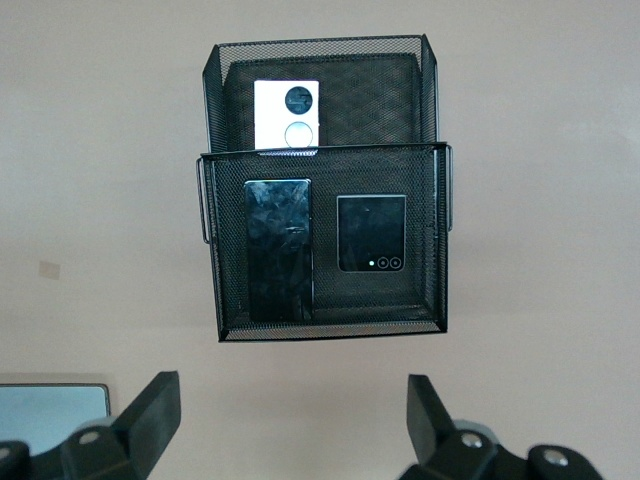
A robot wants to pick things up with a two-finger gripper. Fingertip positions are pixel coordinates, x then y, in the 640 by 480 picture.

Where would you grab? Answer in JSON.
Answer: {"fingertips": [[329, 232], [408, 230]]}

